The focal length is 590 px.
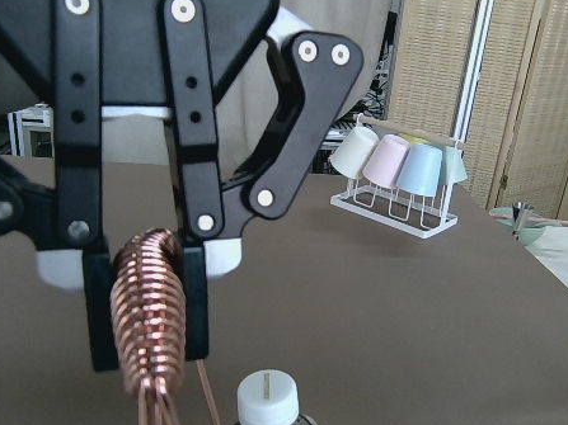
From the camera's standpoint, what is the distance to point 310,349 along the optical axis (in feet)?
2.309

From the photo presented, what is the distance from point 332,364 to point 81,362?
0.914 ft

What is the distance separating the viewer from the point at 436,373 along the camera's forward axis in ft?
2.211

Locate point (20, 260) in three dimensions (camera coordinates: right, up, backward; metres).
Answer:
(-0.374, -0.070, -0.867)

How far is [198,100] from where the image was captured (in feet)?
0.538

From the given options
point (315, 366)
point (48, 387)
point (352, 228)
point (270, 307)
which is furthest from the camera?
point (352, 228)

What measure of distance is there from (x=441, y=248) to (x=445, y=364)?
0.362m

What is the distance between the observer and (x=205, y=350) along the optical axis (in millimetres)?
184

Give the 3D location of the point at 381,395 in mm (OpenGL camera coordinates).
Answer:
(107, -201, -631)

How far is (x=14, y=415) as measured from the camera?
1.879ft

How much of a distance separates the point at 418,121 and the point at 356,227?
903mm

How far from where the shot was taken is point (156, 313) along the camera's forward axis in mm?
157

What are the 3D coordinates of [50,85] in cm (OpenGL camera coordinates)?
(-6.0, 3.2, -15.8)

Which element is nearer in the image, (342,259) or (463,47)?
(342,259)

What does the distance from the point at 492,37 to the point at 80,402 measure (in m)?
1.530

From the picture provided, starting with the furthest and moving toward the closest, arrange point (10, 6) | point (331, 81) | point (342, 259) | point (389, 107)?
point (389, 107) → point (342, 259) → point (331, 81) → point (10, 6)

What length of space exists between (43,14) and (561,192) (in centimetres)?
219.6

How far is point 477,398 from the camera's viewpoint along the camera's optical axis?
63.3 centimetres

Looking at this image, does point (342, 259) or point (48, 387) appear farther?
point (342, 259)

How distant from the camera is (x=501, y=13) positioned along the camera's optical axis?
1661 millimetres

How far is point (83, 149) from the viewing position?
15.8 cm

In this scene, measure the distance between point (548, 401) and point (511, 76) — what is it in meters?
1.309

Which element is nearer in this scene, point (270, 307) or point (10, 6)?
point (10, 6)
